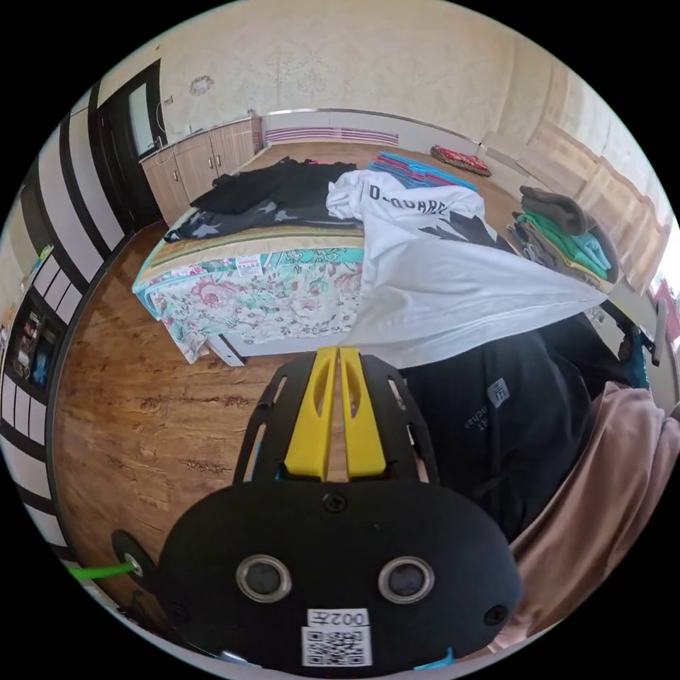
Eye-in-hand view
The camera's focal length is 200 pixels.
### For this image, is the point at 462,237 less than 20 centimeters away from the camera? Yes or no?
No

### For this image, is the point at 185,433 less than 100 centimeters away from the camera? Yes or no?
Yes

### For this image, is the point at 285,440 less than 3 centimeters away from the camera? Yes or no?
No

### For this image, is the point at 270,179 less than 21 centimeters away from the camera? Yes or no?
No

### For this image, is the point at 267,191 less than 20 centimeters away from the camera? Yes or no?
No

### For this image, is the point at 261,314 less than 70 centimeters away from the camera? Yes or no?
Yes

